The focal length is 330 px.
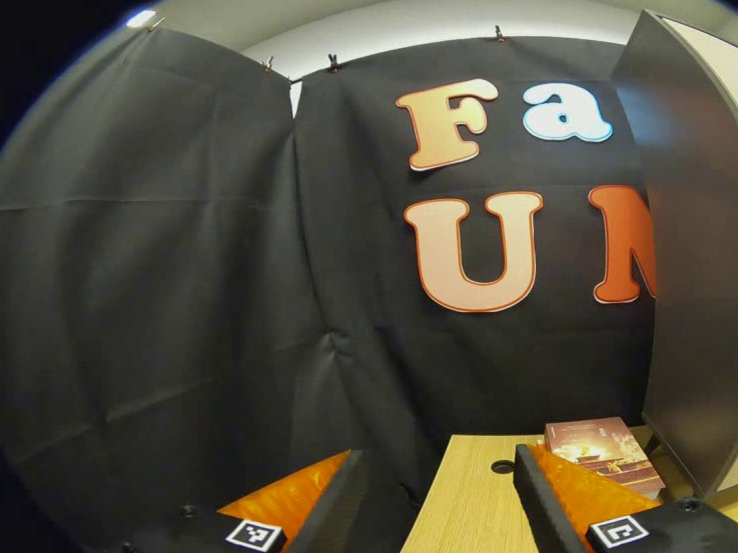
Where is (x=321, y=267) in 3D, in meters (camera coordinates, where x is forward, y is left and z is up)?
(0.837, 0.125, 0.028)

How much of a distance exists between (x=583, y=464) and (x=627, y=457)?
8.4 cm

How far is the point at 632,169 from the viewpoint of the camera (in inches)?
21.02

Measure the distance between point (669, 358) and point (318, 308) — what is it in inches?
31.54

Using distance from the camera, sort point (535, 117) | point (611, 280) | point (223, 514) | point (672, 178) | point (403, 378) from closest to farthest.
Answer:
point (223, 514) < point (672, 178) < point (611, 280) < point (535, 117) < point (403, 378)

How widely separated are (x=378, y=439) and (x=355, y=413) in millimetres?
127

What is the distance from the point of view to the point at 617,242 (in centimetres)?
55.2

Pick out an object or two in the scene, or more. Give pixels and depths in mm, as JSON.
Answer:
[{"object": "cabinet", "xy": [709, 274], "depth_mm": 244}, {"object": "book", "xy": [603, 450], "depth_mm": 356}]

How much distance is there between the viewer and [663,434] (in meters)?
0.313

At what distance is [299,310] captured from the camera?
30.79 inches

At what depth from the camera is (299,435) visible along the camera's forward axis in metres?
0.692

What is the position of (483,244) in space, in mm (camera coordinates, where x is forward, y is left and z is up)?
(719, -266, 90)

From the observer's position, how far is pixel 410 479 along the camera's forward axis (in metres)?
0.840

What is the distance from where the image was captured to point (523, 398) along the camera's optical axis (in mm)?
676

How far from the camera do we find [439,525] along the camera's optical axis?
1.282 ft

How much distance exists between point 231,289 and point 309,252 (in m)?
0.264

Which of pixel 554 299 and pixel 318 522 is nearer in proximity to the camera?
pixel 318 522

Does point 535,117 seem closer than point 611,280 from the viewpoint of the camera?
No
